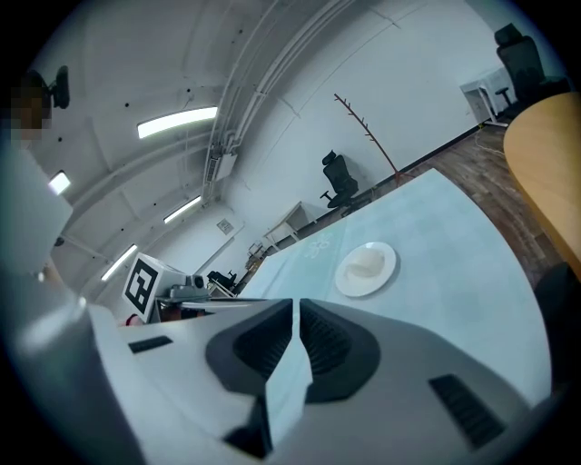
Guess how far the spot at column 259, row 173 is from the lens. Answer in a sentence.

The spot at column 259, row 173 is at a depth of 3.285m.

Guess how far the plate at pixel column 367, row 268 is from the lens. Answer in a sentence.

The plate at pixel column 367, row 268 is at a depth of 0.278m.

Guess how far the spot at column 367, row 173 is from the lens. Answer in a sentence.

The spot at column 367, row 173 is at a depth of 2.235m.

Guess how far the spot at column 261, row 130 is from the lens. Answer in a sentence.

The spot at column 261, row 130 is at a depth of 2.557m.

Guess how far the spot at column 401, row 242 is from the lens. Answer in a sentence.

The spot at column 401, row 242 is at a depth of 0.261m.

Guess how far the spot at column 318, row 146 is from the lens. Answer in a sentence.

The spot at column 318, row 146 is at a depth of 2.325m.

